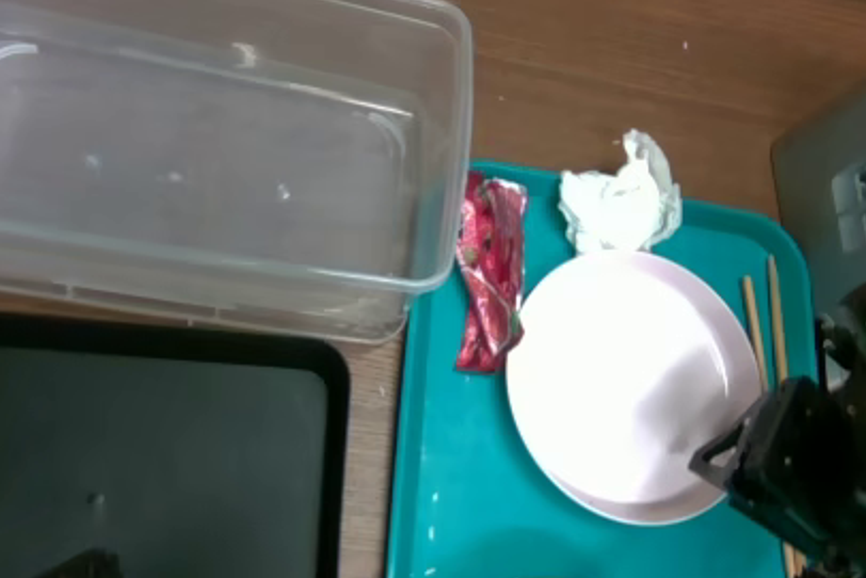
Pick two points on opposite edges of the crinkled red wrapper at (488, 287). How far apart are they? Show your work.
Actual span ≈ 12.9 cm
Edges: (485, 372), (494, 180)
Span in pixels = √((494 - 485)² + (372 - 180)²) = 192 px
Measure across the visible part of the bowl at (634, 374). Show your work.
Actual span ≈ 18.2 cm
Edges: (584, 504), (673, 262)
Span in pixels = √((673 - 584)² + (504 - 262)²) = 258 px
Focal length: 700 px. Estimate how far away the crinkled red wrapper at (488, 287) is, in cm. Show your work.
Depth = focal length × actual span / span in pixels = 700 × 12.9 / 192 = 47.0 cm
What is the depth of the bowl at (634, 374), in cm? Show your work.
Depth = focal length × actual span / span in pixels = 700 × 18.2 / 258 = 49.4 cm
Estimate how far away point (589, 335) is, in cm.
47.7
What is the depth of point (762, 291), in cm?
52.8
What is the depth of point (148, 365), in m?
0.407
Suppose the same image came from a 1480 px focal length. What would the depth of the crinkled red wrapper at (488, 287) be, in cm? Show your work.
Depth = focal length × actual span / span in pixels = 1480 × 12.9 / 192 = 99.4 cm
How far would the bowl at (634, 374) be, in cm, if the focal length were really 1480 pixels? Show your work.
Depth = focal length × actual span / span in pixels = 1480 × 18.2 / 258 = 104.4 cm
